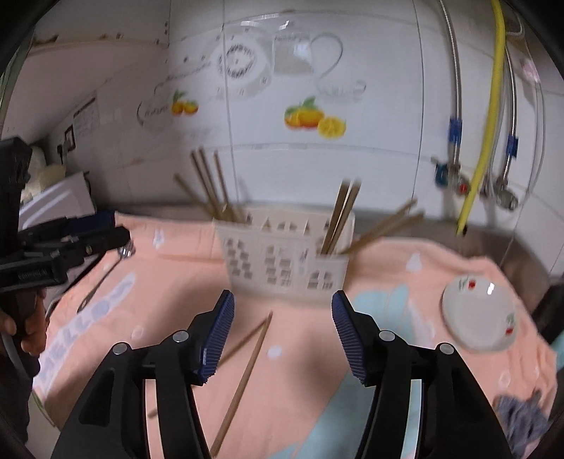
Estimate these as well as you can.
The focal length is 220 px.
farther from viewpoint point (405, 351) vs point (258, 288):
Point (258, 288).
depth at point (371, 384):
2.4 inches.
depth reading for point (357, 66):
9.4 inches.
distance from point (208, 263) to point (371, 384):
16.5 inches.
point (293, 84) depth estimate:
10.9 inches.
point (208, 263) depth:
17.2 inches.
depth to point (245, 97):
11.9 inches.
